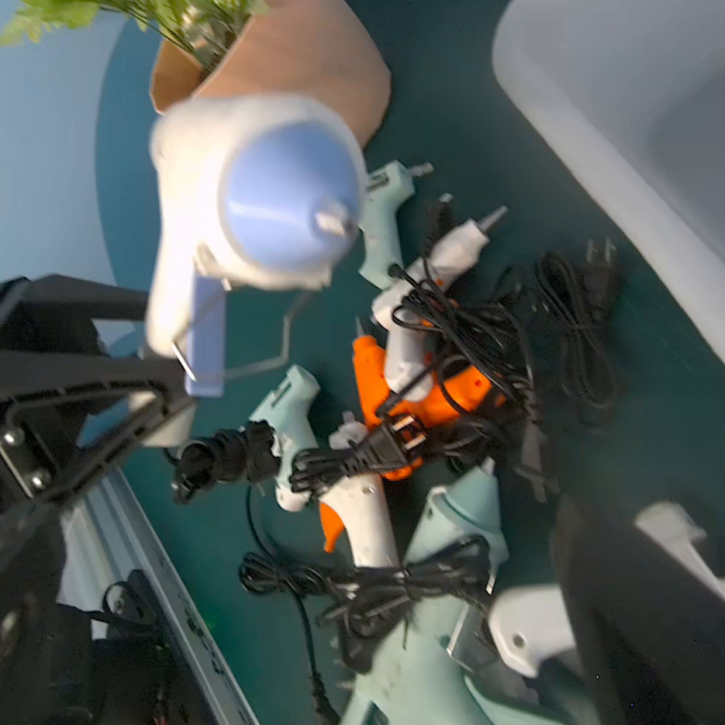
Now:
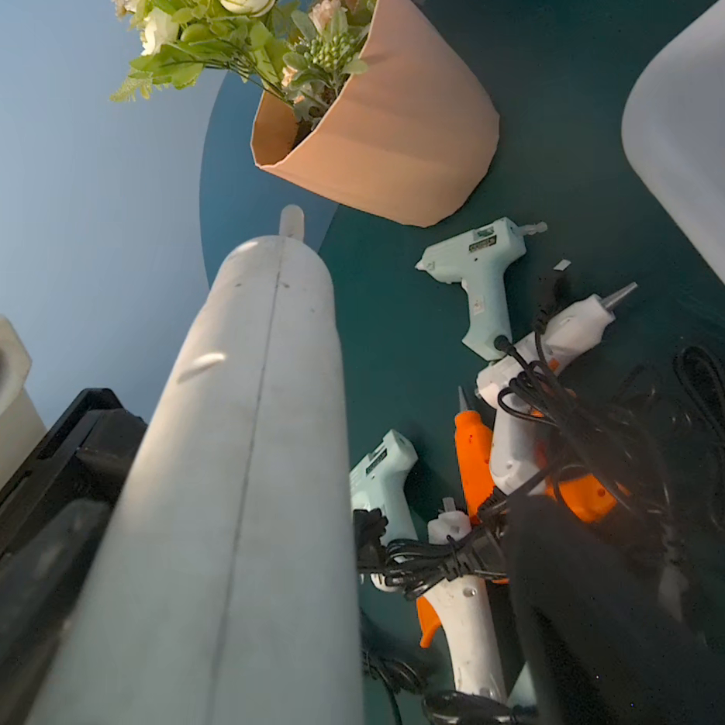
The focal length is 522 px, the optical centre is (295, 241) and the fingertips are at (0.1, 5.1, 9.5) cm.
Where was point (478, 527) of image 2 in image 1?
[374, 428]
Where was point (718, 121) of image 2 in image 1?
[567, 50]
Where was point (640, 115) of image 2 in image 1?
[507, 39]
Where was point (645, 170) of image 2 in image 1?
[512, 88]
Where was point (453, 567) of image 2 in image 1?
[352, 465]
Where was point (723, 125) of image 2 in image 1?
[571, 53]
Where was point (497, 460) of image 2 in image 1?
[391, 366]
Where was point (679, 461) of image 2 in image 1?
[537, 350]
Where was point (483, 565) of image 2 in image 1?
[379, 459]
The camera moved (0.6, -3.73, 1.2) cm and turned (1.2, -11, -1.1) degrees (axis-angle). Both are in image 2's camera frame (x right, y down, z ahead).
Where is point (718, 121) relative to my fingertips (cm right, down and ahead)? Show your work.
In image 1: (567, 50)
Lens distortion: small, but non-square pixels can throw off triangulation
Depth by eye ~ 24.2 cm
Right of the camera ~ 19.6 cm
Down from the camera ~ -5.1 cm
Offset = (right, down, depth) - fingertips = (19.6, -5.1, 24.2) - (0.1, 5.1, 9.5) = (19.5, -10.2, 14.7) cm
If I closed now, would that point be between the fingertips? no
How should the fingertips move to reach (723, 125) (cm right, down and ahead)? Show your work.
In image 1: (571, 53)
Lens distortion: small, but non-square pixels can throw off triangulation
Depth by eye ~ 24.3 cm
Right of the camera ~ 20.0 cm
Down from the camera ~ -5.0 cm
Offset = (right, down, depth) - fingertips = (20.0, -5.0, 24.3) - (0.1, 5.1, 9.5) = (19.9, -10.1, 14.8) cm
If I closed now, would that point be between the fingertips? no
